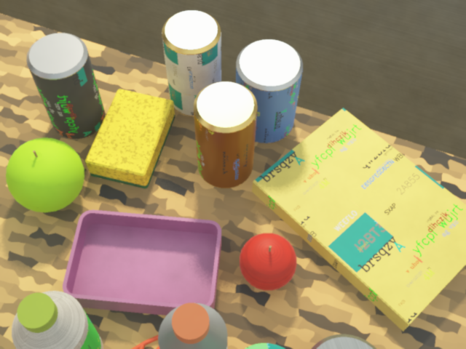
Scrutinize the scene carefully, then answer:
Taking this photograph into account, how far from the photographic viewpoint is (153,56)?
140.0cm

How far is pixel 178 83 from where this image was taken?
2.345 ft

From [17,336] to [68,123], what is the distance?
278mm

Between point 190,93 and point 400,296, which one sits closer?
point 400,296

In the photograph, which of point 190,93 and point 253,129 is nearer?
point 253,129

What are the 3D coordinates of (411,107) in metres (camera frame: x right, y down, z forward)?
(0.357, -0.135, 1.221)

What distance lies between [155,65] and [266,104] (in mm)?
205

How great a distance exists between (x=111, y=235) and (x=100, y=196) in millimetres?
54

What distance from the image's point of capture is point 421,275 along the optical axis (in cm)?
63.6

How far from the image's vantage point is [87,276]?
2.143ft

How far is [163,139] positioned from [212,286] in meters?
0.203

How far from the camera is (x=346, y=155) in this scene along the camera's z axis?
0.712 meters

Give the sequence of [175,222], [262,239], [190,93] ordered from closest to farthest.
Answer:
[262,239]
[175,222]
[190,93]

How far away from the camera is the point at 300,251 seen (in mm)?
674

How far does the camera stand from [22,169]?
2.097 feet

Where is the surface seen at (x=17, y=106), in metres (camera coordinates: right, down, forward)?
(-0.273, -0.086, 0.772)

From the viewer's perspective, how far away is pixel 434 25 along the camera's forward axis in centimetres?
103.6
